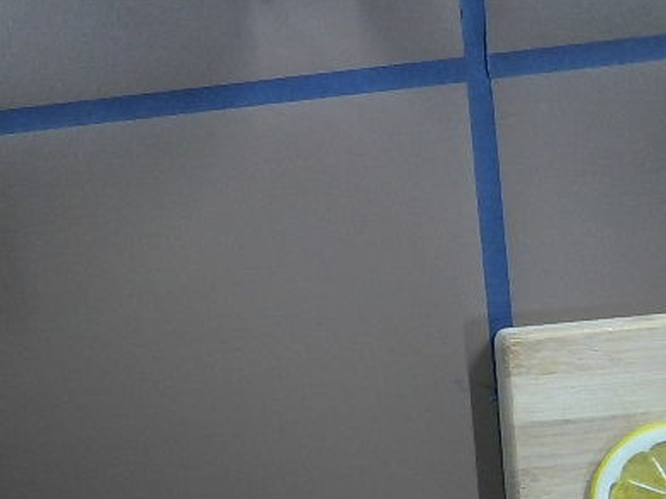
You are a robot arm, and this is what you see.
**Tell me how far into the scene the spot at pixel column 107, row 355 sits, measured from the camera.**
~0.325 m

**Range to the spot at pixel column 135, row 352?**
~0.325 m

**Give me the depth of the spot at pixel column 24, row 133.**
~0.324 m

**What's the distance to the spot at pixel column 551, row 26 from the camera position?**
~0.324 m

